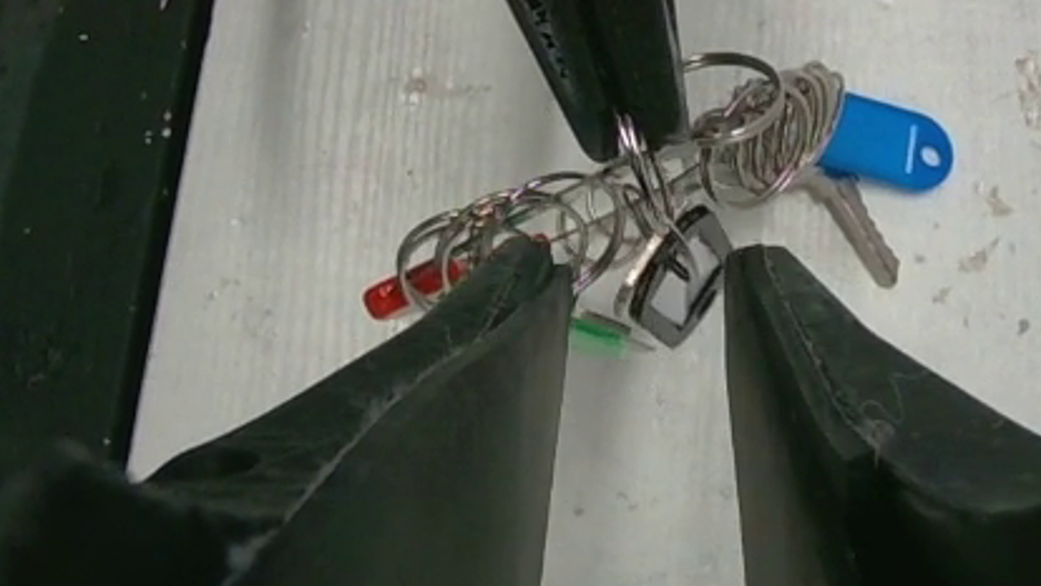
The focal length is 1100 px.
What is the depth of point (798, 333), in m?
0.106
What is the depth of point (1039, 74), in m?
0.300
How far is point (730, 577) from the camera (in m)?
0.266
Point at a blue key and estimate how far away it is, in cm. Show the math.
Pixel: (883, 144)
Endpoints: (880, 186), (903, 108)
Apparent size = √((903 − 880)² + (186 − 108)²) = 81 px
True size ≈ 2.1 cm
Depth = focal length × true size / apparent size = 1100 × 2.1 / 81 = 28.5 cm
